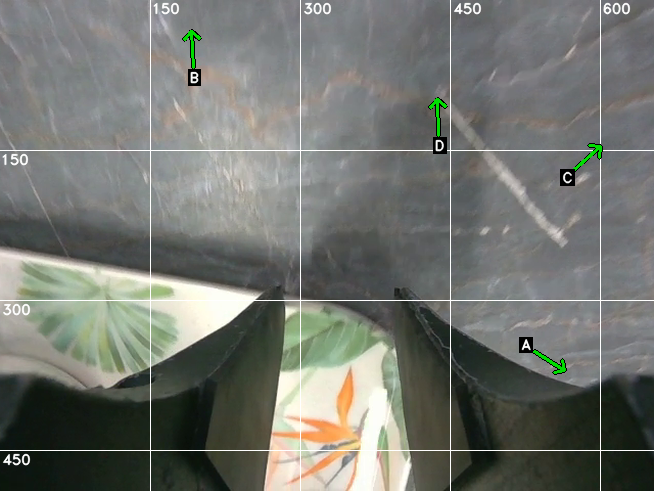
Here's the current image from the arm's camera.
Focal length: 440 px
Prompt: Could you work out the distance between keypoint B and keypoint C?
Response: roughly 13.6 centimetres

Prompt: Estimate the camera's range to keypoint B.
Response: Looks like 14.3 centimetres.

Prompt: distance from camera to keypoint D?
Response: Roughly 13.9 centimetres from the viewpoint.

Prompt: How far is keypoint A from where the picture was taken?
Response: Around 17.2 centimetres.

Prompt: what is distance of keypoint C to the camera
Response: It's about 13.6 centimetres away.

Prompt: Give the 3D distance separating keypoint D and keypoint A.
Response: The distance is about 11.8 centimetres.

